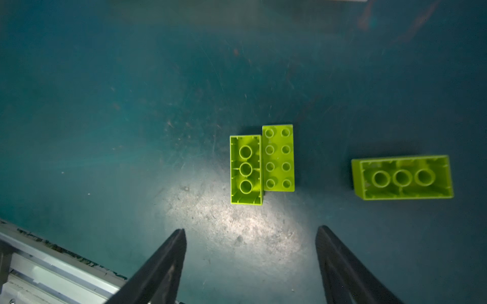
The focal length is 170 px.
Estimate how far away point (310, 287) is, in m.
0.18
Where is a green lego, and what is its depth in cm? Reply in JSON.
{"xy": [411, 177], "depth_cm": 14.2}
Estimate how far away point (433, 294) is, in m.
0.15
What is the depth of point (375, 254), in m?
0.17
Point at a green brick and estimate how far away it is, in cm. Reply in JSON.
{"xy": [246, 146], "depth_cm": 17.2}
